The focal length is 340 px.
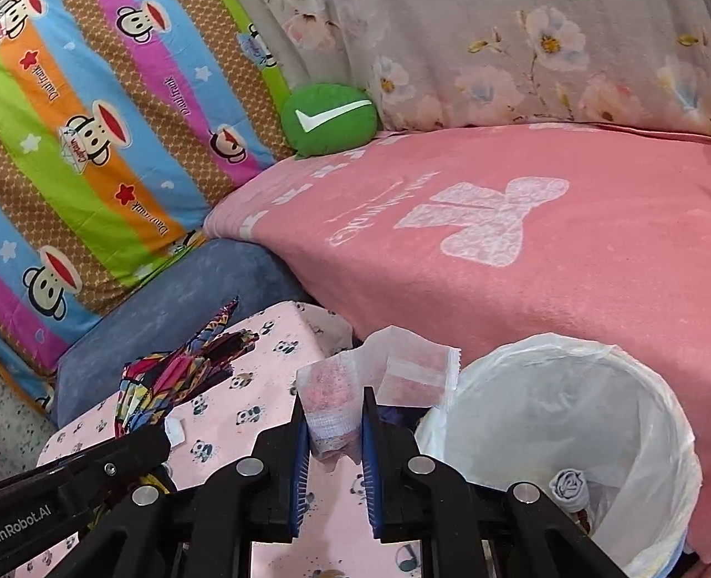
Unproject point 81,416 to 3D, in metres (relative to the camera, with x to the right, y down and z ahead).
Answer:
(-0.558, 0.249, 0.500)

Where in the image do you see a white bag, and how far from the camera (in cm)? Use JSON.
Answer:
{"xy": [555, 415], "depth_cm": 32.4}

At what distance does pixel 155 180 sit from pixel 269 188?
371 millimetres

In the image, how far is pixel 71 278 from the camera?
2.550 feet

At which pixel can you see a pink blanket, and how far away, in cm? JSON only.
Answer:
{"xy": [527, 253], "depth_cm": 37.6}

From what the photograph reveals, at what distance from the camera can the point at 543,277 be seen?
33.6 centimetres

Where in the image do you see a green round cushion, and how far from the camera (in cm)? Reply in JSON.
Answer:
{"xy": [327, 118], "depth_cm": 114.2}

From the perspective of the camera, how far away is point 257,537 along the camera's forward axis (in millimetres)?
61

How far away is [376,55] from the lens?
94.4 centimetres

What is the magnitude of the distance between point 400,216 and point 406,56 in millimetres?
691

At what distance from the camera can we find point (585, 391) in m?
0.289

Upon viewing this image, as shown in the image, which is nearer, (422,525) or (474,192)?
(422,525)

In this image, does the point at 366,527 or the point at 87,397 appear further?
the point at 87,397

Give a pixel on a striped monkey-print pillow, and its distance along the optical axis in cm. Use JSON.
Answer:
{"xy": [73, 154], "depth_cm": 68.6}

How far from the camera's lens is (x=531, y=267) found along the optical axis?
0.356 m

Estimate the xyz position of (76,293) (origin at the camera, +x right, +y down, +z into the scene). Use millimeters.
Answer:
(-849, -5, 796)

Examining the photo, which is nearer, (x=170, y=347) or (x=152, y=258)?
(x=170, y=347)

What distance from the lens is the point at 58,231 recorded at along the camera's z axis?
28.12 inches

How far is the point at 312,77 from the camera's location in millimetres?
1164

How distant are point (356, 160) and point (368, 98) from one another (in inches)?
15.45

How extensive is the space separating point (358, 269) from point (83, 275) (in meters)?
0.872
